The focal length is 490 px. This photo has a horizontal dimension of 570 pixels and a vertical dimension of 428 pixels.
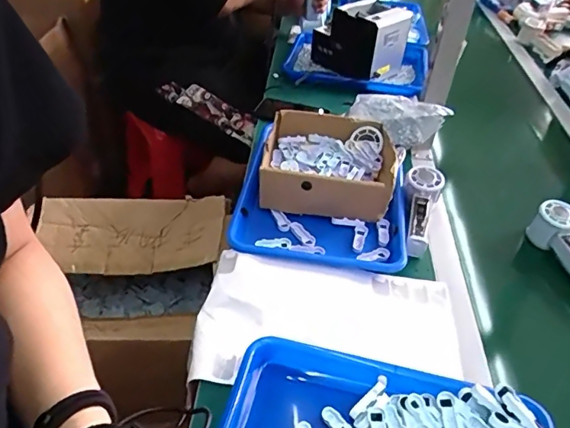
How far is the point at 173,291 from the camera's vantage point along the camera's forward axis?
1.138 meters

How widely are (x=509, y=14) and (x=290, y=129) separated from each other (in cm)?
113.5

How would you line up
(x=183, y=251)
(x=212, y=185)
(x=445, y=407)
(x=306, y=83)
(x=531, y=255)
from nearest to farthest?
(x=445, y=407) < (x=531, y=255) < (x=183, y=251) < (x=306, y=83) < (x=212, y=185)

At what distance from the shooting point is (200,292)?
1.149 metres

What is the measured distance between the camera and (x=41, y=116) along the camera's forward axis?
0.883 ft

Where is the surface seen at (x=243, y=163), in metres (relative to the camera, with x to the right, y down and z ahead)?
(-0.109, -0.131, 1.266)

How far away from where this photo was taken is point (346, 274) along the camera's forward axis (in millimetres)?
679

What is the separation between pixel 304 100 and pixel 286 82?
93 millimetres

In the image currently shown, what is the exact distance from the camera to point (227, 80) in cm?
124.3

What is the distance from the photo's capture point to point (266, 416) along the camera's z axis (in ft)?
1.726

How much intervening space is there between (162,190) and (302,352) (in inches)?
48.19

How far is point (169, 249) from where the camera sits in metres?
1.042

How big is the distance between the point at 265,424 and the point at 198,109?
912 mm

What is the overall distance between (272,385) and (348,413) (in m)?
0.088

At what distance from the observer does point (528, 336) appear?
0.859 metres

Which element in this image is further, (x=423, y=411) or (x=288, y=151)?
(x=288, y=151)

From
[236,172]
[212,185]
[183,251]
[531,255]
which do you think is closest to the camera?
[531,255]

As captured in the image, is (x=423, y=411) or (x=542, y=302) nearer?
(x=423, y=411)

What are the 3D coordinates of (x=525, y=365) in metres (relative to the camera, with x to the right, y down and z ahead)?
(0.435, 0.274, 0.877)

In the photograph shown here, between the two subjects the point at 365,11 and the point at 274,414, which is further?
the point at 365,11

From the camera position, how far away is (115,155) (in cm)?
187.9

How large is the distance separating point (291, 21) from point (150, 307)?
873 mm

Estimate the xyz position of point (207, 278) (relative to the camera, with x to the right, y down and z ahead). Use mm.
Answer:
(-183, 154, 1156)
